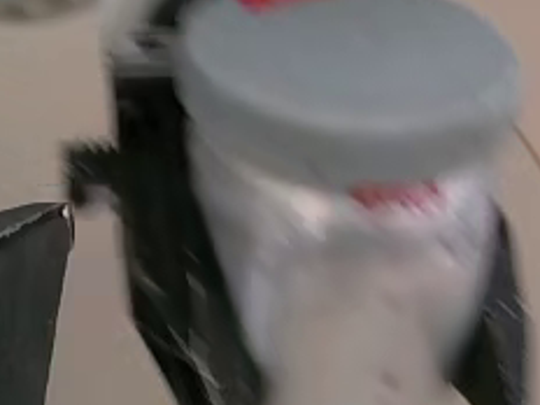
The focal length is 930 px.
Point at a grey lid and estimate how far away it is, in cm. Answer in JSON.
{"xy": [336, 82], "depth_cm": 12.0}
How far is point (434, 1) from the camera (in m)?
0.147
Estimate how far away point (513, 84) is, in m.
0.122
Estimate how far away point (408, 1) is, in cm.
14.7
